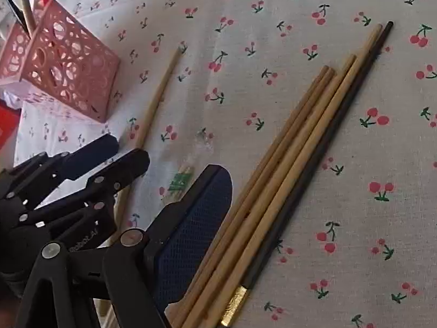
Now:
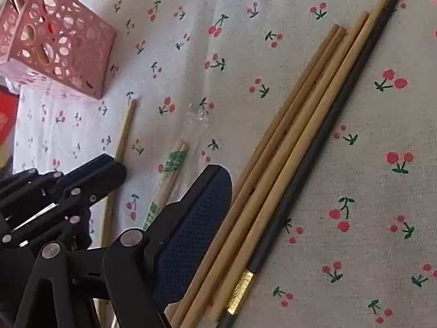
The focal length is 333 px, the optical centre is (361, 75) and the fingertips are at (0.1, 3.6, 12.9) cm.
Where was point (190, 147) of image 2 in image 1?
[194, 170]
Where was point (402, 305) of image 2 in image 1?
[383, 319]
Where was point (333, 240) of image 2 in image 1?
[321, 260]
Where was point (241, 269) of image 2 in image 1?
[235, 285]
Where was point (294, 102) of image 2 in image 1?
[287, 135]
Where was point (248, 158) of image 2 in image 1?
[244, 184]
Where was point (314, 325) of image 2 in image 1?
out of view
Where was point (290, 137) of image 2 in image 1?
[283, 166]
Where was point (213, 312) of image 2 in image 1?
[208, 324]
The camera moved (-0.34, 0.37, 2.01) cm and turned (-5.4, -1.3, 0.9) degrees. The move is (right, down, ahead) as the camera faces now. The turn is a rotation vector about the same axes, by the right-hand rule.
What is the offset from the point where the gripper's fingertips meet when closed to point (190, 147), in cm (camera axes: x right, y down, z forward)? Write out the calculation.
In image 1: (194, 170)
Lens distortion: too large to triangulate
Depth ≈ 18.5 cm
Right of the camera ≈ -10.7 cm
Down from the camera ≈ 4.5 cm
From the fingertips = (right, down, depth) - fingertips = (-10.7, 4.5, 18.5) - (0.1, 3.6, 12.9) = (-10.8, 0.9, 5.6) cm
Between the fingers? no
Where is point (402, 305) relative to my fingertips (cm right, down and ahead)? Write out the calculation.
In image 1: (383, 319)
Lens distortion: too large to triangulate
Depth ≈ 13.8 cm
Right of the camera ≈ 2.1 cm
Down from the camera ≈ 11.6 cm
From the fingertips = (right, down, depth) - fingertips = (2.1, 11.6, 13.8) - (0.1, 3.6, 12.9) = (2.0, 8.0, 0.9) cm
Between the fingers? no
